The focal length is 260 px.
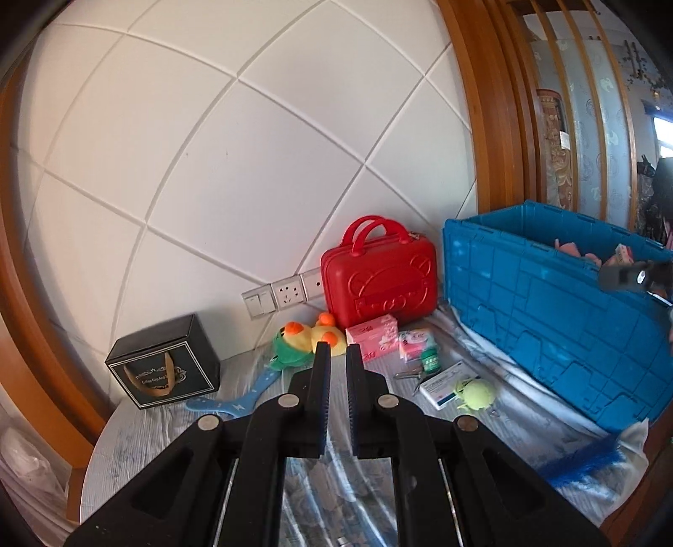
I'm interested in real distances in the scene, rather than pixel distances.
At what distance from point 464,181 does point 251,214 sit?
0.749 m

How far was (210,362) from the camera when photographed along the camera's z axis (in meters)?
0.593

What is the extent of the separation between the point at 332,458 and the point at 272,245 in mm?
505

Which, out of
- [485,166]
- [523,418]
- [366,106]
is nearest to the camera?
[523,418]

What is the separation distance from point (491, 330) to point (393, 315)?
263mm

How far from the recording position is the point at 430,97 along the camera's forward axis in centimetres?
64.5

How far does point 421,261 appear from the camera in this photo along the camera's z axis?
617 mm

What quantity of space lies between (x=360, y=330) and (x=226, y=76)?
700 millimetres

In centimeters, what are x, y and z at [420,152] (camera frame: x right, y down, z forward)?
(27.3, -41.6, 70.7)

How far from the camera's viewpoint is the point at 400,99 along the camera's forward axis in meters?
0.615

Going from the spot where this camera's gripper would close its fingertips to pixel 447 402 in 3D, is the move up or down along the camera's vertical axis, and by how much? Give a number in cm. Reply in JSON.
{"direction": "down", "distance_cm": 19.7}

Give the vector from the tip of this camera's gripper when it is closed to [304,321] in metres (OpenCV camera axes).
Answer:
(-0.088, 0.074, 0.616)

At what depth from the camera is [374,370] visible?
57.4 cm

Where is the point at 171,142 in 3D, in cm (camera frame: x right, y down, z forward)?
(-37.9, -33.0, 44.5)

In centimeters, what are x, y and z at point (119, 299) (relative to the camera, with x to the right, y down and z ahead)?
(-56.9, 4.1, 50.6)

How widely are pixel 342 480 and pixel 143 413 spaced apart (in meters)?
0.560

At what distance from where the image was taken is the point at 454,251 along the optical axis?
492 mm

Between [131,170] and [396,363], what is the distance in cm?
78.8

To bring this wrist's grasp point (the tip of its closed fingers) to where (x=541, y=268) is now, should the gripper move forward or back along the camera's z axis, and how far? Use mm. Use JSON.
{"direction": "forward", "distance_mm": 175}

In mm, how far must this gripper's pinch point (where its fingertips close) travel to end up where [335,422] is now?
404

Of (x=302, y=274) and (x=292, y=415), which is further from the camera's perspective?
(x=302, y=274)

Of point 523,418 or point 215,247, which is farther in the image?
point 215,247

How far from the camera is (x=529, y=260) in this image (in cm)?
32.5

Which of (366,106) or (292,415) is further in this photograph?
(366,106)

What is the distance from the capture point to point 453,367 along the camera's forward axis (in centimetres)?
50.2

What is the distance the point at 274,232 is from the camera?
629 mm

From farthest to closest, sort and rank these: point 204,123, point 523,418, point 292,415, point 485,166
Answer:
1. point 485,166
2. point 204,123
3. point 523,418
4. point 292,415
